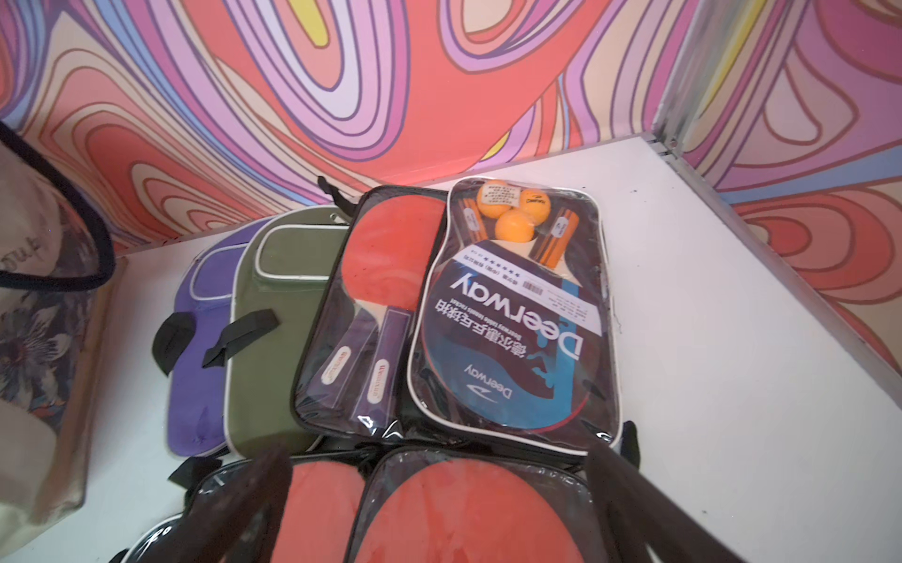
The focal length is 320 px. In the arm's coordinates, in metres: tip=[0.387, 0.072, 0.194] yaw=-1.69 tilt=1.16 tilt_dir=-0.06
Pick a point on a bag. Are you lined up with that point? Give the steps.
Bag: pixel (512, 374)
Spot straight below the gripper: (470, 515)
Offset right in the image ≈ 0.039 m
Offset up in the image ≈ 0.084 m
Image right, in the arm's axes = (cos(yaw), sin(yaw)) = (cos(-1.69), sin(-1.69)) = (-0.119, -0.993)
Image up, in the arm's axes = (-sin(yaw), cos(yaw)) = (0.993, -0.119)
Move = offset right × image right + offset up × image up = 0.039 × (-0.119, -0.993) + 0.084 × (0.993, -0.119) = (0.079, -0.049) m
New position = tip + move = (0.387, 0.072) + (0.079, -0.049) = (0.466, 0.023) m
Length of the move = √(0.079² + (-0.049)²) = 0.093 m
Lined up (within 0.02 m)? 0.093 ≥ 0.02, so no
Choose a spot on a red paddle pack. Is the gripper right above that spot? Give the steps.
Red paddle pack: pixel (346, 401)
Spot straight below the gripper: (470, 515)
Offset right in the image ≈ -0.094 m
Offset up in the image ≈ 0.071 m
Image right, in the arm's axes = (cos(yaw), sin(yaw)) = (cos(-1.69), sin(-1.69)) = (-0.119, -0.993)
Image up, in the arm's axes = (-sin(yaw), cos(yaw)) = (0.993, -0.119)
Move = offset right × image right + offset up × image up = -0.094 × (-0.119, -0.993) + 0.071 × (0.993, -0.119) = (0.082, 0.085) m
New position = tip + move = (0.387, 0.072) + (0.082, 0.085) = (0.469, 0.157) m
Length of the move = √(0.082² + 0.085²) = 0.118 m
Lined up (within 0.02 m)? 0.118 ≥ 0.02, so no
